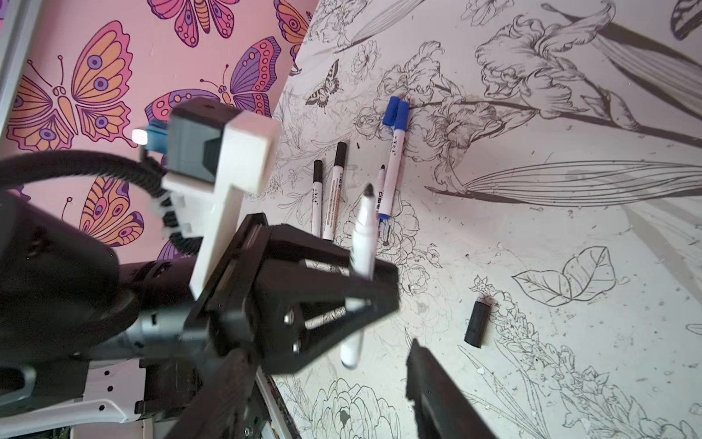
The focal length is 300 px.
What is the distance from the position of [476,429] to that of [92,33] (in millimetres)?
655

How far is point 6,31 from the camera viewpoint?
36.1 centimetres

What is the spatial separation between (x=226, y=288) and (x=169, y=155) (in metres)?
0.066

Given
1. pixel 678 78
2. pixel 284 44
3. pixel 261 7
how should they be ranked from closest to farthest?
1. pixel 678 78
2. pixel 261 7
3. pixel 284 44

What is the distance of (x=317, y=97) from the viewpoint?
20.06 inches

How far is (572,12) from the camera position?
277 millimetres

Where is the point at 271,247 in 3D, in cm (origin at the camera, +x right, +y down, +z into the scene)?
(-4.8, 1.5, 18.3)

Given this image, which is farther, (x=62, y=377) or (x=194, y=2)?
(x=194, y=2)

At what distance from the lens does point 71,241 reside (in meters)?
0.136

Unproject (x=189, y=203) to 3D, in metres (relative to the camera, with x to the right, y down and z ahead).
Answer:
(-0.082, -0.008, 0.147)

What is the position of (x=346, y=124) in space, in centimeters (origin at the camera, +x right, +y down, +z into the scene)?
(-0.9, -13.4, 44.9)

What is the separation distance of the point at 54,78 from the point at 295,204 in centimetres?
42.5

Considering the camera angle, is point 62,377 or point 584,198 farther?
point 584,198

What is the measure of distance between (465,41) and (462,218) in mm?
190

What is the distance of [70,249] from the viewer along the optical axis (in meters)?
0.135

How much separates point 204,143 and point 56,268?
0.281 ft

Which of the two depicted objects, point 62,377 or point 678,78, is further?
point 678,78

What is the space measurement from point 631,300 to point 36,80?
2.454ft

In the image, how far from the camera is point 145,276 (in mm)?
182

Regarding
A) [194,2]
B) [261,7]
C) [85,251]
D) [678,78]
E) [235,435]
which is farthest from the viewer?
[261,7]

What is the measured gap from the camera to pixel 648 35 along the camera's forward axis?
24.3 centimetres

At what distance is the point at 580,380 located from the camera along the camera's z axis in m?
0.241

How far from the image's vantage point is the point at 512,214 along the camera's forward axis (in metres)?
0.285
